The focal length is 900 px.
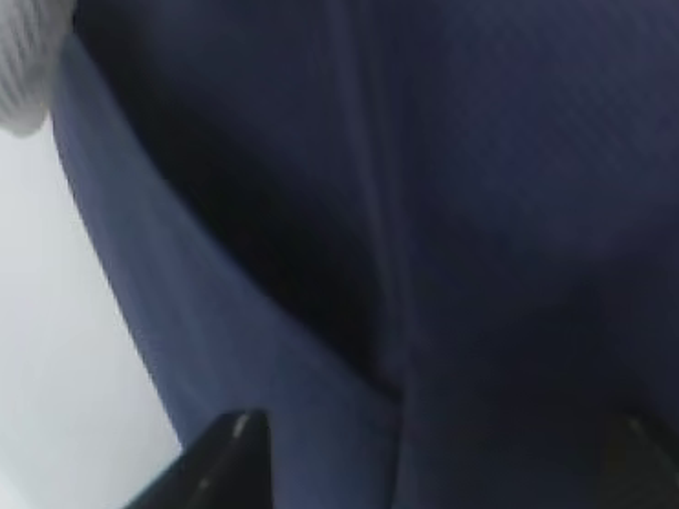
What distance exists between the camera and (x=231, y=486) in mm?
100

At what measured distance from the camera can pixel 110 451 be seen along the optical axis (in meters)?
0.281

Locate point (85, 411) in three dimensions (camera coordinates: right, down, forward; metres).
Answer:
(-0.077, 0.047, 0.284)

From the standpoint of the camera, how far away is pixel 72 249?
303mm

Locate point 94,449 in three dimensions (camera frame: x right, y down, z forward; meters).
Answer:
(-0.073, 0.058, 0.280)

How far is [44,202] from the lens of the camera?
0.309 m

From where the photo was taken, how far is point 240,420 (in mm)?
113

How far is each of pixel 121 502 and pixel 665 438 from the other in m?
0.206

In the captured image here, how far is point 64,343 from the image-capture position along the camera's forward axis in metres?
0.291

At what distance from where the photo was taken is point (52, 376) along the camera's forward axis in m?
0.286

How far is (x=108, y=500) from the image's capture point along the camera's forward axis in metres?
0.275

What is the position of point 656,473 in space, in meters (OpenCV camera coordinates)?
(0.034, 0.024, 0.096)

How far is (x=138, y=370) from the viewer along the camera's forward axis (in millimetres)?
292
